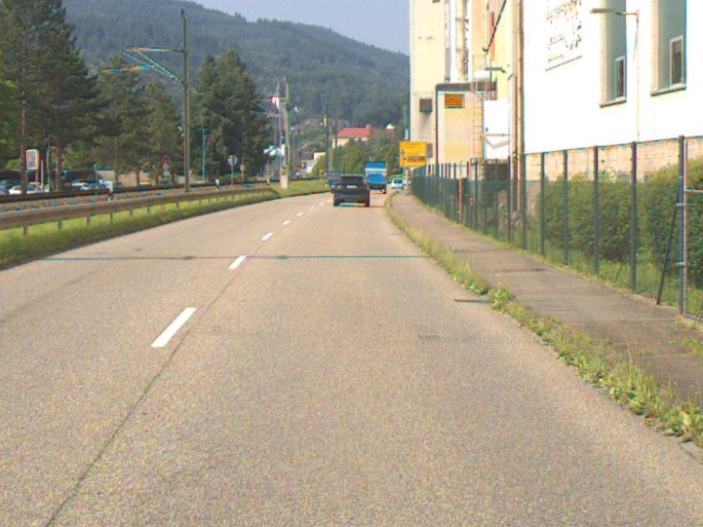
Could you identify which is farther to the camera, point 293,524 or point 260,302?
point 260,302

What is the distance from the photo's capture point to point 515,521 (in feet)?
23.7

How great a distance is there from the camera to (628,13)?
123 ft

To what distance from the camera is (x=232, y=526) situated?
7.04 m

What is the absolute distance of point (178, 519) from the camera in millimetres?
7126

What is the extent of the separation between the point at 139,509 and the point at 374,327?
29.8 ft

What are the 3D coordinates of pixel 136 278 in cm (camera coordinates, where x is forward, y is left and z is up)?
(2350, 320, -21)

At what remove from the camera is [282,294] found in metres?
20.6

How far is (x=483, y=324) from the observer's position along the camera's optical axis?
55.1ft

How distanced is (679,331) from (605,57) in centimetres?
2768

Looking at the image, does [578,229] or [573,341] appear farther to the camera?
[578,229]

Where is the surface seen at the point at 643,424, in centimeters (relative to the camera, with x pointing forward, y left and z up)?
(1034, -190, -100)

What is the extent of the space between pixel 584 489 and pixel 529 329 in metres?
8.13

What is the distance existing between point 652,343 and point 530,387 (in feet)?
8.29

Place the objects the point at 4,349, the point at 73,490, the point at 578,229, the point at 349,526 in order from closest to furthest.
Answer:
the point at 349,526 < the point at 73,490 < the point at 4,349 < the point at 578,229

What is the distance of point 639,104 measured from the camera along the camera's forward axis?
37521mm

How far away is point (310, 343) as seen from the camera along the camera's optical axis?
1483 centimetres

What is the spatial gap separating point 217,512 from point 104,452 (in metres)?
1.72

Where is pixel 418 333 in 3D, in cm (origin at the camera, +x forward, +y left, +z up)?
(1585, -67, -67)

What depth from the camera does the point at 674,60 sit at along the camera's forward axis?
35.1 metres

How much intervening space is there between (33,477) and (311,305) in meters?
11.1

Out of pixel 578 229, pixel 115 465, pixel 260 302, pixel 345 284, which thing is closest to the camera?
pixel 115 465

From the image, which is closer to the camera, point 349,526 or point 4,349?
point 349,526
